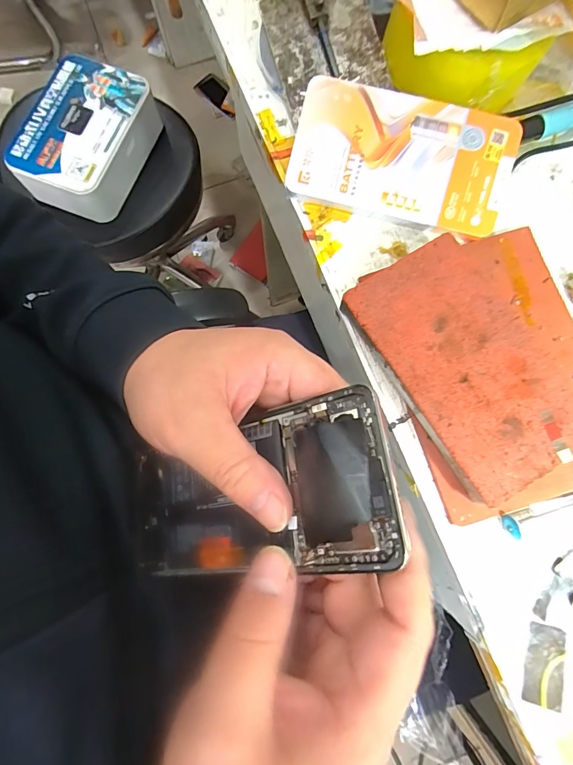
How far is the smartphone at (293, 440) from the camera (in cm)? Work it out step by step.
Edges: (139, 480), (395, 480)
Actual span across the line of sight ~ 12.6 cm
Span in pixels = 395 - 139 = 256 px
Focal length ~ 390 px
Distance from the camera = focal length * actual span / span in pixels = 390 * 12.6 / 256 = 19.2 cm
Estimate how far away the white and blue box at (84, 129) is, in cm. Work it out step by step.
Edges: (121, 68), (49, 205)
Actual span across the line of sight ~ 24.8 cm
Span in pixels = sqrt((121 - 49)**2 + (205 - 68)**2) = 155 px
Distance from the camera = focal length * actual span / span in pixels = 390 * 24.8 / 155 = 62.4 cm
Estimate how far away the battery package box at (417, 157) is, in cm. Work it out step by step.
Edges: (296, 132), (508, 180)
Actual span across the line of sight ~ 17.1 cm
Span in pixels = sqrt((508 - 296)**2 + (180 - 132)**2) = 217 px
Distance from the camera = focal length * actual span / span in pixels = 390 * 17.1 / 217 = 30.7 cm
